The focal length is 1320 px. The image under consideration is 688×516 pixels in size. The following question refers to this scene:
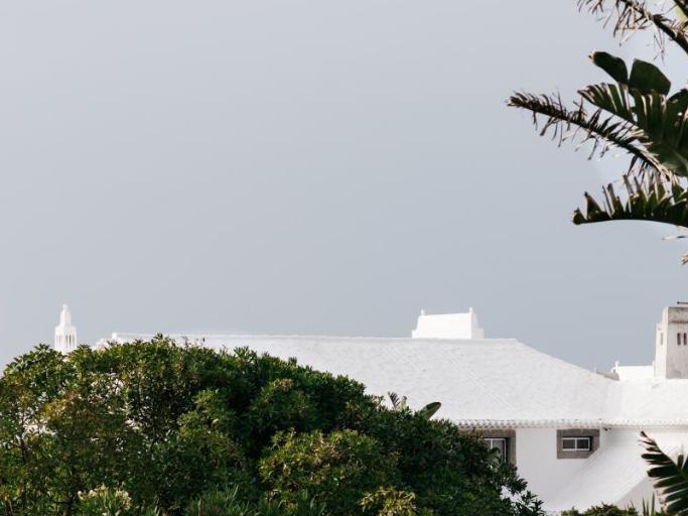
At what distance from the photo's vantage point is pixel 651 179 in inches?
482

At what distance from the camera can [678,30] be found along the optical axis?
40.8 ft

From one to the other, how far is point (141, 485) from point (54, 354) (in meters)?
3.35

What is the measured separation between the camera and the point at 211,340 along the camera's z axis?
33.2 metres

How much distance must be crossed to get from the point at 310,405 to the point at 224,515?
6029 mm

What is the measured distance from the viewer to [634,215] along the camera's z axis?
1057 cm

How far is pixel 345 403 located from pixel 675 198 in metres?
11.0

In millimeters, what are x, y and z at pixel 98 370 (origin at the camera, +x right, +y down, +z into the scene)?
(-3659, 1670, 19454)

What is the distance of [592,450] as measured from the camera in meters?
35.1

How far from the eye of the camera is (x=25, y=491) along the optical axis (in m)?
16.7

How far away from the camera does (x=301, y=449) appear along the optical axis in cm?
1825

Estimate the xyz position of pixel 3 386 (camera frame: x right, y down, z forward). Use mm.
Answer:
(-4406, 1660, 16862)

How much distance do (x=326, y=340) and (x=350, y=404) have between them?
16.0m

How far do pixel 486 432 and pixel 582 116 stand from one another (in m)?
22.1

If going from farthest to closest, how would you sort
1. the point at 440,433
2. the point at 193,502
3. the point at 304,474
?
the point at 440,433 > the point at 304,474 > the point at 193,502

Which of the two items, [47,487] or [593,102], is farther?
[47,487]

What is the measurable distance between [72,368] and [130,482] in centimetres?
297

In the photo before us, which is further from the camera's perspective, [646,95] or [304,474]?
[304,474]

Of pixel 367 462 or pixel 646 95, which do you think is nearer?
pixel 646 95

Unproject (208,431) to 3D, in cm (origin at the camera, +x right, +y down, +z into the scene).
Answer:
(-188, 240, 1804)

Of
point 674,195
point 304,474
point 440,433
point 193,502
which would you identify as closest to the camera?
point 674,195

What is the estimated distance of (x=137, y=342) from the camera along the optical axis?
20.5 meters

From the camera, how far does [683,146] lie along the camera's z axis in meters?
11.4
